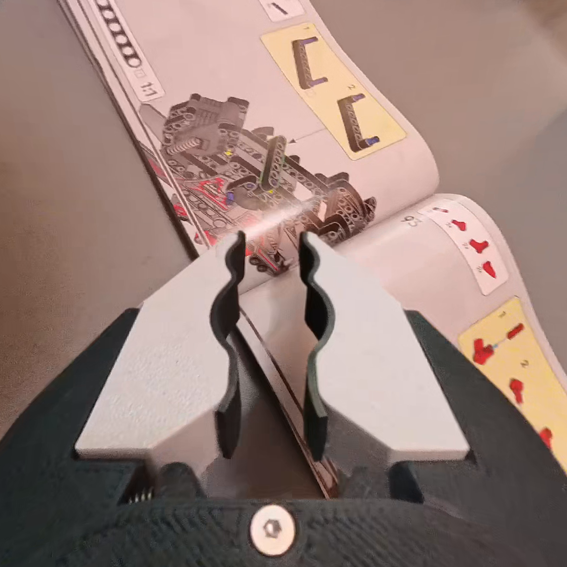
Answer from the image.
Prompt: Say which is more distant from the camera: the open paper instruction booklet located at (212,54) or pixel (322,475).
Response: The open paper instruction booklet located at (212,54)

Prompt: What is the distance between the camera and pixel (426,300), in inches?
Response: Around 6.5 in

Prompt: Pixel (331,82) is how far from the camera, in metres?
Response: Around 0.201 m

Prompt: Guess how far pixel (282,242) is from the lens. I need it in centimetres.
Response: Around 17.0 cm

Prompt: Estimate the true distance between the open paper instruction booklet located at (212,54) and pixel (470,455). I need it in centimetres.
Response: Around 21.0 cm

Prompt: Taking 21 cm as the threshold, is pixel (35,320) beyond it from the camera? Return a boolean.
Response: False

